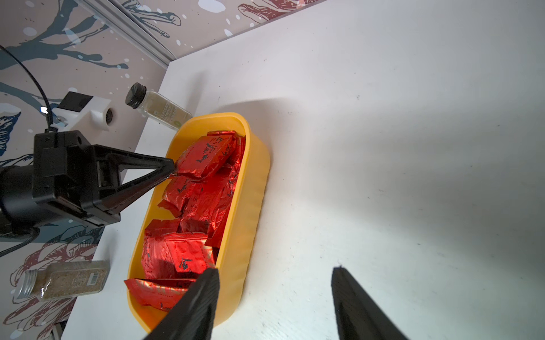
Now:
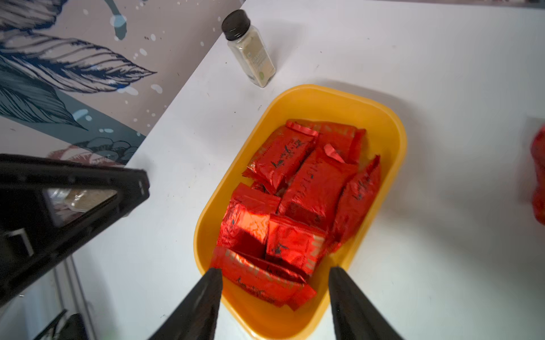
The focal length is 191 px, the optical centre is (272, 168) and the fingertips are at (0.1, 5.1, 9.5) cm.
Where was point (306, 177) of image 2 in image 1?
[197, 192]
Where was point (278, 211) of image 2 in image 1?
[180, 229]
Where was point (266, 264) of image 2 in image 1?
[175, 281]
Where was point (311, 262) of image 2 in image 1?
[211, 264]
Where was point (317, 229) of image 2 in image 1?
[200, 234]
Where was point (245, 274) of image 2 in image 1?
[160, 296]
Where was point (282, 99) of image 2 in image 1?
[178, 136]
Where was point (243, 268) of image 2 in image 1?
[154, 292]
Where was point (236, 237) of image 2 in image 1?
[155, 267]
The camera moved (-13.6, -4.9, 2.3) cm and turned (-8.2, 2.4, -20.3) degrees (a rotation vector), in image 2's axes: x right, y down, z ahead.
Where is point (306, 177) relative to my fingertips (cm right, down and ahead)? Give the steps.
In image 1: (197, 192)
Lens distortion: small
Without the rotation = (197, 192) rotated by (8.2, -2.4, 20.3) degrees = (189, 136)
Parallax in x = 189 - 306 = -117 px
Pixels from centre = 189 - 272 = -83 px
Depth = (focal length * move right - pixels from centre * move ahead) / parallax = (191 * (-13.6) - (-83) * 2.3) / (-117) = (-2597.6 - (-190.9)) / (-117) = -2406.7 / (-117) = 20.6 cm
Right of the camera = (x - centre x) * depth / focal length = (306 - 272) * 20.6 / 191 = 3.7 cm
Down from the camera = (y - centre y) * depth / focal length = (177 - 168) * 20.6 / 191 = 1.0 cm
Offset = (right, down, depth) - fingertips = (3.7, 1.0, 20.6) - (0.1, 5.1, 9.5) = (3.6, -4.1, 11.1) cm
Is that point where the fingertips would close? no
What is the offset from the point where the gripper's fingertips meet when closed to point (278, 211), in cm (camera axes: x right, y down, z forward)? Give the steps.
In image 1: (180, 229)
Lens distortion: small
Without the rotation = (180, 229) rotated by (8.2, -2.4, 20.3) degrees = (161, 165)
Parallax in x = 161 - 278 = -117 px
Pixels from centre = 161 - 272 = -111 px
Depth = (focal length * move right - pixels from centre * move ahead) / parallax = (191 * (-13.6) - (-111) * 2.3) / (-117) = (-2597.6 - (-255.3)) / (-117) = -2342.3 / (-117) = 20.0 cm
Right of the camera ≈ 0.6 cm
Down from the camera ≈ 4.2 cm
Offset = (right, down, depth) - fingertips = (0.6, 4.2, 20.0) - (0.1, 5.1, 9.5) = (0.5, -0.9, 10.5) cm
Is that point where the fingertips would close? no
